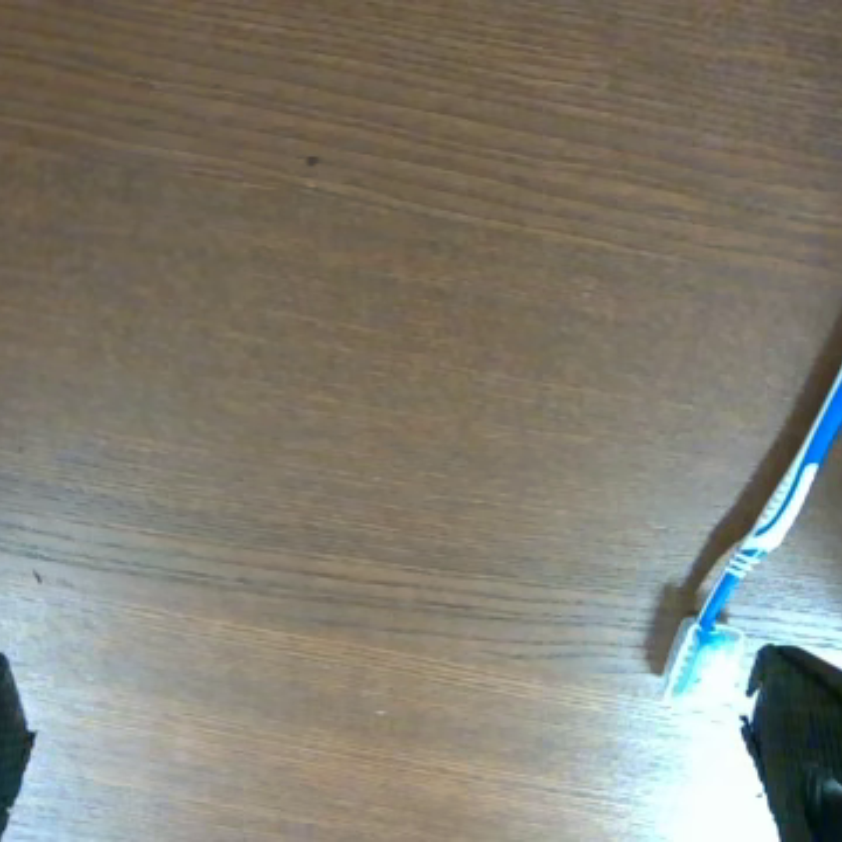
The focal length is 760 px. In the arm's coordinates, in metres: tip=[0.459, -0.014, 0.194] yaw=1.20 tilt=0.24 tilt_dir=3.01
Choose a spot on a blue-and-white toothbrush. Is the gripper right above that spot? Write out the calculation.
Blue-and-white toothbrush: at (707, 653)
Spot straight below the gripper: (424, 396)
Offset right in the picture ≈ 0.117 m
Offset up in the picture ≈ -0.102 m
Picture right, in the arm's axes = (cos(yaw), sin(yaw)) = (cos(1.20), sin(1.20)) = (0.362, 0.932)
Picture up, in the arm's axes = (-sin(yaw), cos(yaw)) = (-0.932, 0.362)
Move = offset right × picture right + offset up × picture up = 0.117 × (0.362, 0.932) + (-0.102) × (-0.932, 0.362) = (0.137, 0.072) m
Target = tip + move = (0.459, -0.014) + (0.137, 0.072) = (0.596, 0.058) m
Distance to move = √(0.137² + 0.072²) = 0.155 m
Lined up (within 0.02 m)? 0.155 ≥ 0.02, so no
